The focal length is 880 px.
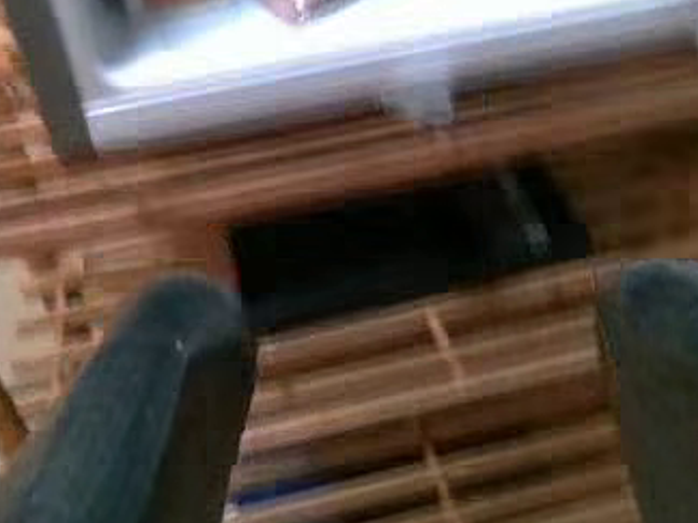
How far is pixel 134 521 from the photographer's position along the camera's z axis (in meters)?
0.06

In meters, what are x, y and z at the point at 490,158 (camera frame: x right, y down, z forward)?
(0.076, -0.056, 0.475)

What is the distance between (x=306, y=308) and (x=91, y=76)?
0.723 ft

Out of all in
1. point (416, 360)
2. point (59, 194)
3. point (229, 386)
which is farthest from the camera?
point (416, 360)

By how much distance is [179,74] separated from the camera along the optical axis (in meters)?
0.47

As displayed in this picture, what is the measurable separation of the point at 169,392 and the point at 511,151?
16.73 inches

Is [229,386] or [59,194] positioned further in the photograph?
[59,194]

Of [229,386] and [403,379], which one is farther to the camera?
[403,379]

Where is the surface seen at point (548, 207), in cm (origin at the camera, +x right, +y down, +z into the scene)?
(14.8, -4.0, 65.0)

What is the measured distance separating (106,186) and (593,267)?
0.35 metres

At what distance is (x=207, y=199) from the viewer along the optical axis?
43.7 centimetres

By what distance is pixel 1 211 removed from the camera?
447 millimetres

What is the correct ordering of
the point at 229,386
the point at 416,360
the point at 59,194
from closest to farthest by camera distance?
the point at 229,386, the point at 59,194, the point at 416,360

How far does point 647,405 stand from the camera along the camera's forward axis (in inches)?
3.63

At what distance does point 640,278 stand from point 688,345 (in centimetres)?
1.6

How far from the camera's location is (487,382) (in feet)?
1.95

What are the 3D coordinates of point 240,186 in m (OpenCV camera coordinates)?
(-0.055, -0.038, 0.442)

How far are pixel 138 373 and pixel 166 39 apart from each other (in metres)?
0.46

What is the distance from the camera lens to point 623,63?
1.680 ft

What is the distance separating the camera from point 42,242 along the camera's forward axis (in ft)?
1.42

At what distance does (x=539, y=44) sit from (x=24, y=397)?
37.5 cm

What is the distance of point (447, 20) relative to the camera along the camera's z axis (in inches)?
19.79
